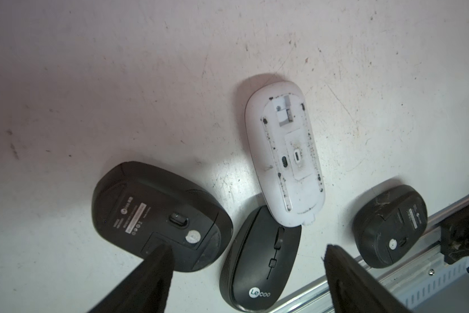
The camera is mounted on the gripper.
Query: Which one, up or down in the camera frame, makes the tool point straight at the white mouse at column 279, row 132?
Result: up
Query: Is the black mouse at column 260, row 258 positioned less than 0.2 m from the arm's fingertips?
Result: Yes.
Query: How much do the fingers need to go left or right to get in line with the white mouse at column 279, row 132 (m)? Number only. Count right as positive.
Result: 0.024
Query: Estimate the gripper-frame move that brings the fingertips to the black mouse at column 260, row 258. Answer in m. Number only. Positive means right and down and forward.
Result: (0.011, 0.068, 0.046)
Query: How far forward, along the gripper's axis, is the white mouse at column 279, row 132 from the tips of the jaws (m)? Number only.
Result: 0.069
